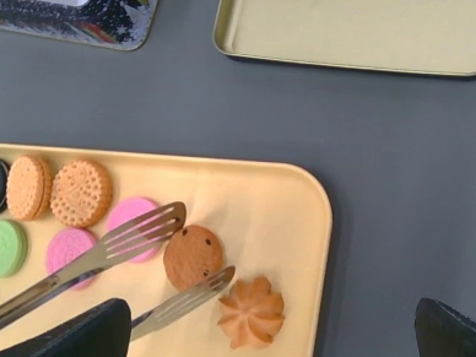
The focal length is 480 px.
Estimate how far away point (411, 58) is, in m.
0.28
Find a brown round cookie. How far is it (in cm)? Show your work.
Pixel: (194, 252)
Endpoints: (166, 269), (218, 239)
Size in the image = √((218 − 166)² + (269 − 239)²) = 60 px
Physical size ≈ 3.8 cm
Distance = focal length × physical size ÷ size in the image = 480 × 3.8 ÷ 60 = 30.4 cm
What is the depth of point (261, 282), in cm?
29.2
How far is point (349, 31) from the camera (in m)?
0.29
